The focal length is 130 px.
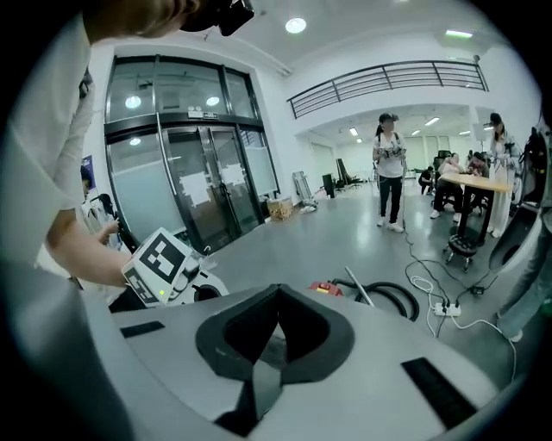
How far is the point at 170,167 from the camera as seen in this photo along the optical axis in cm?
169.9

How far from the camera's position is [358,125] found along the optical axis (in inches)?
142.34

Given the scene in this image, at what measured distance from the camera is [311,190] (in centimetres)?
462.9

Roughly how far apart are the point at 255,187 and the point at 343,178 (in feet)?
19.672

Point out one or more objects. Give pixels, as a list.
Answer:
- standing person (390, 169)

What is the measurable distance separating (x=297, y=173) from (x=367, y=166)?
5109 mm

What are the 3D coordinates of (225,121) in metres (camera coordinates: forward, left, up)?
(2.298, 1.116, 2.106)

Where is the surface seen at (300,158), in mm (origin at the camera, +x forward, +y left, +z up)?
(4081, -760, 2040)

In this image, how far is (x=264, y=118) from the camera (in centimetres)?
304.0

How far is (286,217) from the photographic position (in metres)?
3.322

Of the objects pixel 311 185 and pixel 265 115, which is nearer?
pixel 265 115

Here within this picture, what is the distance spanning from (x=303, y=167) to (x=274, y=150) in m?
1.329

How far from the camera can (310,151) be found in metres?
4.602

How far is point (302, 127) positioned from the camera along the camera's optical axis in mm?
3649

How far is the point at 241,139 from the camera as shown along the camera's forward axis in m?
2.685

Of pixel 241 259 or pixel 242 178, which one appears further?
pixel 242 178

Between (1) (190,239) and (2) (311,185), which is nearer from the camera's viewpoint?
(1) (190,239)

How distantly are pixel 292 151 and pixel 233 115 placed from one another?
2014 millimetres
